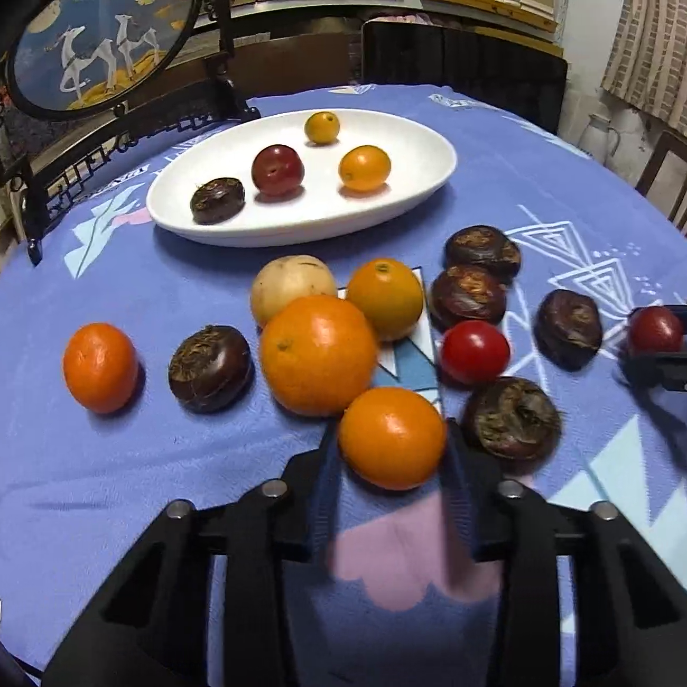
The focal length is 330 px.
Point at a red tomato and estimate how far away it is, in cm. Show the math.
Location: (475, 344)
Edge pixels: (438, 362), (508, 342)
Size in the image = √((508 − 438)² + (362 − 342)²) = 73 px
Real size ≈ 3.1 cm
Distance = focal length × real size / size in the image = 330 × 3.1 / 73 = 14.0 cm
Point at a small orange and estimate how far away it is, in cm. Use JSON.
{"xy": [392, 437], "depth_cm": 9.7}
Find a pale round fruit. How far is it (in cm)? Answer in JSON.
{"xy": [290, 285], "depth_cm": 13.3}
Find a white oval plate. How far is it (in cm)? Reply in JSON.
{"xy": [422, 158], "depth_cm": 24.8}
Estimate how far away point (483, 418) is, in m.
0.11
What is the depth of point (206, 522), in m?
0.07
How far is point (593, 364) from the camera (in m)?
0.15
